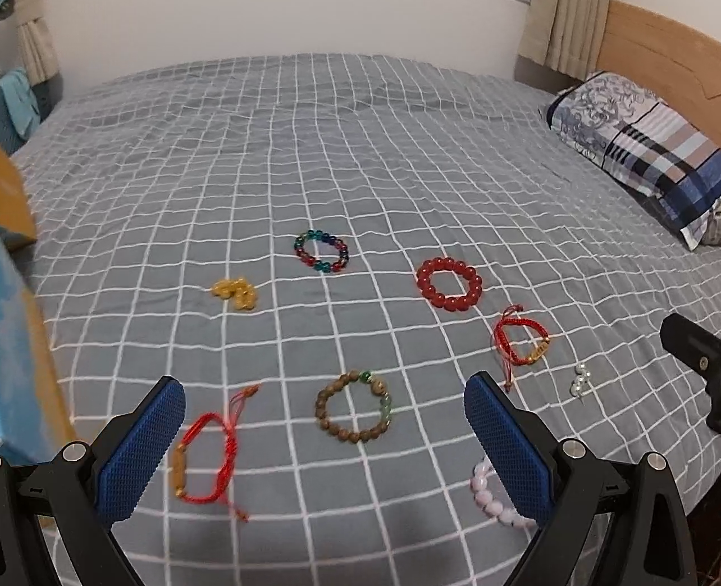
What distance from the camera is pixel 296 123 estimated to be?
0.674m

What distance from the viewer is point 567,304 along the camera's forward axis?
1.190 feet

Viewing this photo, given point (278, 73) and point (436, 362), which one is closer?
point (436, 362)

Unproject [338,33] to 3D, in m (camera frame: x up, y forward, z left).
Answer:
(0.850, 0.903, 0.050)

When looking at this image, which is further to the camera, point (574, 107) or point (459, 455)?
point (574, 107)

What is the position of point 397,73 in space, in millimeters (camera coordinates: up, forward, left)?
(661, 892, -127)

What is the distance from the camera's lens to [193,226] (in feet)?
1.254

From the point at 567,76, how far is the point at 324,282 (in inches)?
58.96

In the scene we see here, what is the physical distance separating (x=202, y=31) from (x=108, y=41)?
1.158 ft

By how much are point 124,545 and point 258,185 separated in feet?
1.547

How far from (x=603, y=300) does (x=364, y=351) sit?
334mm

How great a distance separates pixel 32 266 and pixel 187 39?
0.946 m

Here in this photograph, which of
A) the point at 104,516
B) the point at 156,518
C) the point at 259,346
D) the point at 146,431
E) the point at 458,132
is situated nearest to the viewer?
the point at 104,516

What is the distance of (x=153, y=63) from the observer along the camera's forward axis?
0.811m

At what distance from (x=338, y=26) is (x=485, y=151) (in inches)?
27.03

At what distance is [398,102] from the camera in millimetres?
815

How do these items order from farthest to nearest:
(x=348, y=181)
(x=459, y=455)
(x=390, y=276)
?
1. (x=348, y=181)
2. (x=390, y=276)
3. (x=459, y=455)

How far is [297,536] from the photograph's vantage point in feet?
0.601

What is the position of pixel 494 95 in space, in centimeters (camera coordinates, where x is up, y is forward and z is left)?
(63.2, 92.9, -45.2)

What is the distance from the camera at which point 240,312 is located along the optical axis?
0.306 metres

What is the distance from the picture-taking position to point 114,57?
0.740m

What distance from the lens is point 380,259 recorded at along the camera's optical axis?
14.78 inches

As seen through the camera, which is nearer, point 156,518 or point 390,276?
point 156,518
